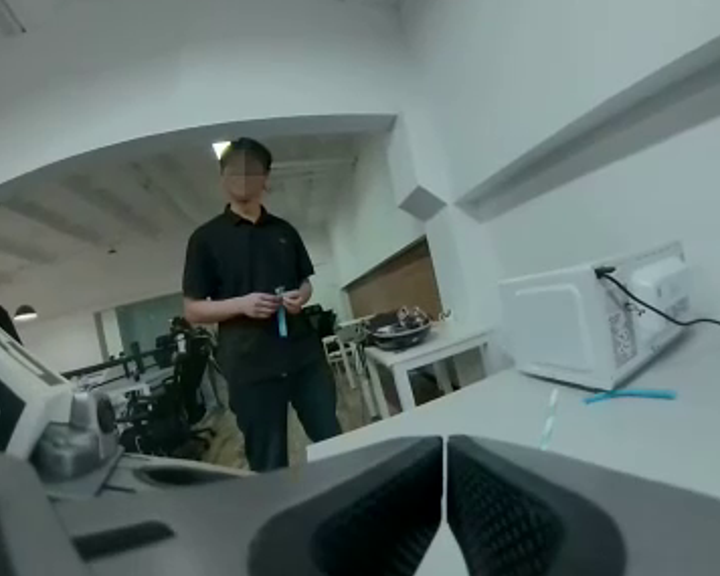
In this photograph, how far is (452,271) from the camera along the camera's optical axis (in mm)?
1783

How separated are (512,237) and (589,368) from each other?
3.656 ft

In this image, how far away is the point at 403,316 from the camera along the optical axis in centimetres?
151.5

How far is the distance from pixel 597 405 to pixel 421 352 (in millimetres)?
946

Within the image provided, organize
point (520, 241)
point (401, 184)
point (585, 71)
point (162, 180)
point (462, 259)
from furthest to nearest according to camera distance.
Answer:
1. point (162, 180)
2. point (401, 184)
3. point (462, 259)
4. point (520, 241)
5. point (585, 71)

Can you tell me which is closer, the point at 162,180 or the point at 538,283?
the point at 538,283

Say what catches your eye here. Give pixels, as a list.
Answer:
- straw (551, 417)

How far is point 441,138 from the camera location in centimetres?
162.1

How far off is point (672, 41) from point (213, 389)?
4.601 meters

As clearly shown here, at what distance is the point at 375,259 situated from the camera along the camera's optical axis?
3.779 meters

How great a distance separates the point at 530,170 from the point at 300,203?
5.077 m

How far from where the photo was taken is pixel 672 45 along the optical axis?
381mm

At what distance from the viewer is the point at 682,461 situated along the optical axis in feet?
0.670

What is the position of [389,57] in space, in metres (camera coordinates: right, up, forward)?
(0.120, 1.526, 1.751)

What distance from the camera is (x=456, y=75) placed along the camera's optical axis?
1.352m

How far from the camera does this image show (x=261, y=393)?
3.744ft

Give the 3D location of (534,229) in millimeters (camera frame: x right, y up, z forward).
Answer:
(801, 280, 1244)

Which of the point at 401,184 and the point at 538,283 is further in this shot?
the point at 401,184
